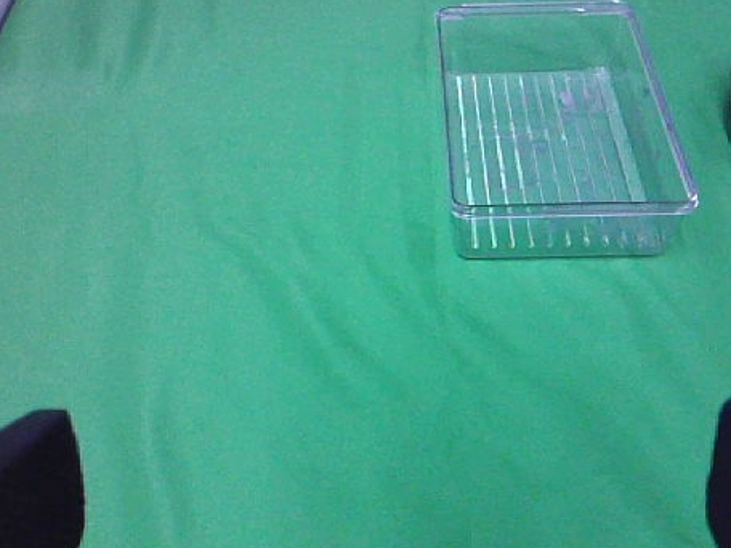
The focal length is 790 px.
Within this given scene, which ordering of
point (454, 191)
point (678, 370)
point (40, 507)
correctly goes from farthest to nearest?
point (454, 191)
point (678, 370)
point (40, 507)

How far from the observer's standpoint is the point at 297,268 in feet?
1.511

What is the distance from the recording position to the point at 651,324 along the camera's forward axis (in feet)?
1.402

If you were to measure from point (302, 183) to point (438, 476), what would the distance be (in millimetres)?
212

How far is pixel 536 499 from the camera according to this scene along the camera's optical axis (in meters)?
0.370

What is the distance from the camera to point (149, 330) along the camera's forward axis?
438 millimetres

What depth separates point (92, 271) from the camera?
0.466m

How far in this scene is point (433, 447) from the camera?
38.8 cm

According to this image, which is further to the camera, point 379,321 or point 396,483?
point 379,321

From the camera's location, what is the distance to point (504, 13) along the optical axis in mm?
540

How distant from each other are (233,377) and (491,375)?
13.4 centimetres

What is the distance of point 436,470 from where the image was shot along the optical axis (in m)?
0.381

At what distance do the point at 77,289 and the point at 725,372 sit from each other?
35.5 cm

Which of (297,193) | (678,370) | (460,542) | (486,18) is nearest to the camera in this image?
(460,542)

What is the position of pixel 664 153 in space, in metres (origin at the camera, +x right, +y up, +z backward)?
(0.176, 0.071, -0.459)

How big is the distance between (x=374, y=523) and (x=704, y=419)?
0.171 m

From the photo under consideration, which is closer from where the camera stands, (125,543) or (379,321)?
(125,543)

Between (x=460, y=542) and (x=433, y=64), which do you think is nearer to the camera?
(x=460, y=542)

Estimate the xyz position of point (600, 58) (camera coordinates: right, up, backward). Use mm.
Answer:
(169, 155, -561)

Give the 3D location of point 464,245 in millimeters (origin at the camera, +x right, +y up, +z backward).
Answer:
(58, 17, -464)

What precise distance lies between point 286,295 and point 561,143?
0.212 m

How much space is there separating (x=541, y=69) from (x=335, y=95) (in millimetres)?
149

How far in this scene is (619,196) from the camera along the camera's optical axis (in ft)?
1.594
